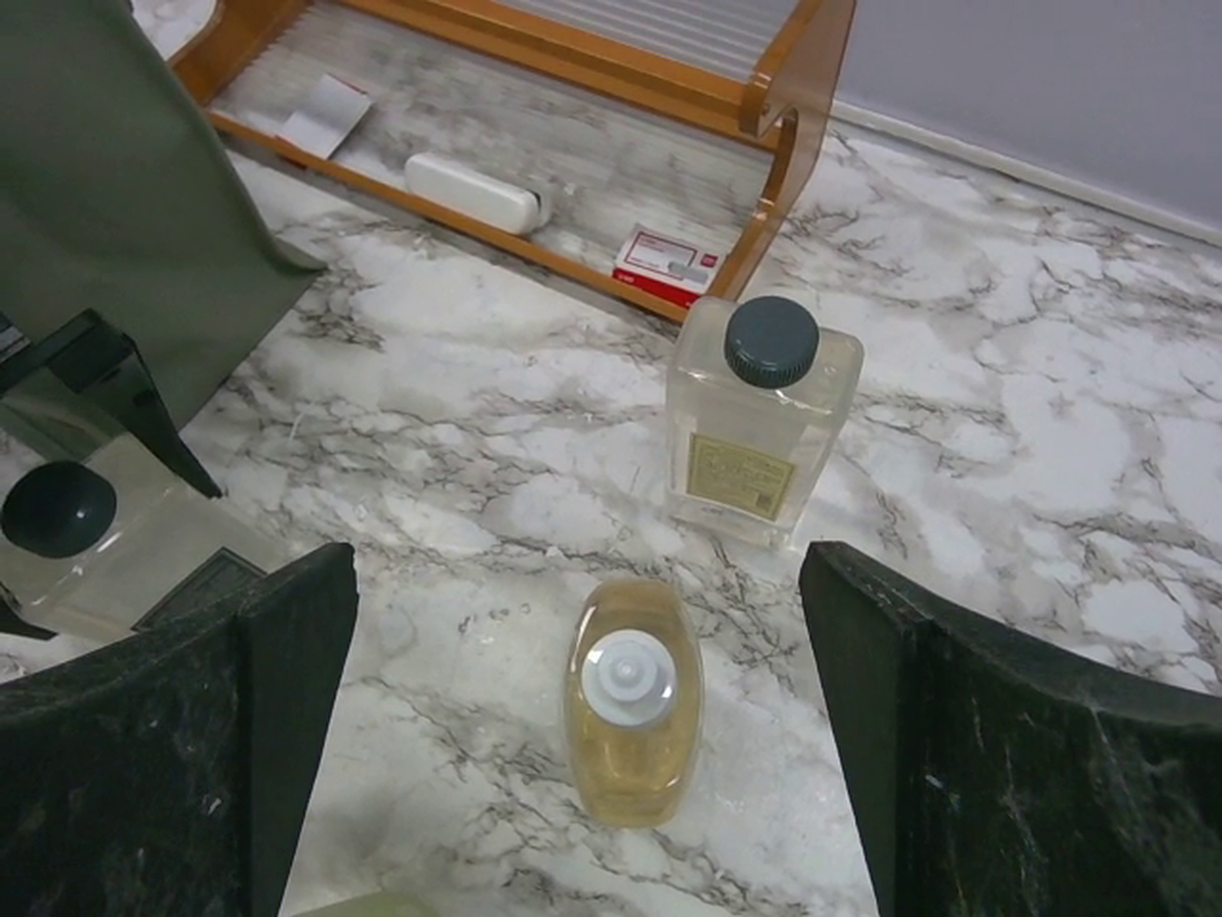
width of the white cap near (631, 679)? Round it. -> Best guess: 3 cm.
How far off is the black cap near (770, 333) from the white cap near (631, 679)? Round it. -> Roughly 14 cm.
Along the viewing direction, how far away is the white cap near (631, 679)? Round it. -> Its depth is about 23 cm.
Planning a pinch grasp on the black cap near (770, 333): how wide is it? Round it. -> About 3 cm, judging by the image.
Give me the depth of the black cap near (770, 333). Round it. -> About 29 cm.
